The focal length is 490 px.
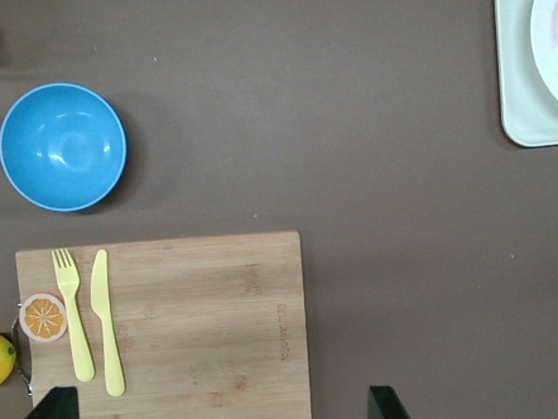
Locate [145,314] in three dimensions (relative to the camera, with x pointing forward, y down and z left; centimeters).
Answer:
(55.8, 12.2, 15.4)

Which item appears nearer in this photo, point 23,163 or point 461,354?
point 23,163

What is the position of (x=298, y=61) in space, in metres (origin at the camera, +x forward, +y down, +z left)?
(0.562, -0.170, -0.022)

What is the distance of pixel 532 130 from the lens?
22.82 inches

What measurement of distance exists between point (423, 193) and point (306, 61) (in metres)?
0.205

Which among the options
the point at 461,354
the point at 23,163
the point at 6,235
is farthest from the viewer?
the point at 461,354

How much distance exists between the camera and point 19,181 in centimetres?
50.8

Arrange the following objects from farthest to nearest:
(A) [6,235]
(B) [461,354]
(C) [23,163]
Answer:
(B) [461,354] > (A) [6,235] > (C) [23,163]

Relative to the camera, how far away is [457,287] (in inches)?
23.13

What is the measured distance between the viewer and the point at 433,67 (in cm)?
57.1

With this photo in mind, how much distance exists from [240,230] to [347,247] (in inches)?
5.01

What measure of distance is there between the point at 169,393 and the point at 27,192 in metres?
0.279

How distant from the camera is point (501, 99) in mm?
575

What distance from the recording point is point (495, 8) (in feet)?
1.871

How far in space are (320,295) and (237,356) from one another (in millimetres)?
119

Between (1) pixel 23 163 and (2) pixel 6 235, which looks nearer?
(1) pixel 23 163

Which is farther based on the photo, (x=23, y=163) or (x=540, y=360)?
(x=540, y=360)

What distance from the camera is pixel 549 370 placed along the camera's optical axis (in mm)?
599

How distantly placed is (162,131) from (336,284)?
0.886 feet

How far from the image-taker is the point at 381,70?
0.568 metres

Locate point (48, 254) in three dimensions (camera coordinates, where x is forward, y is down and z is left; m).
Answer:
(0.547, 0.051, 0.265)

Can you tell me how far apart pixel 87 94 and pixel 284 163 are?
228 mm

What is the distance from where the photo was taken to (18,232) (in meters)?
0.557
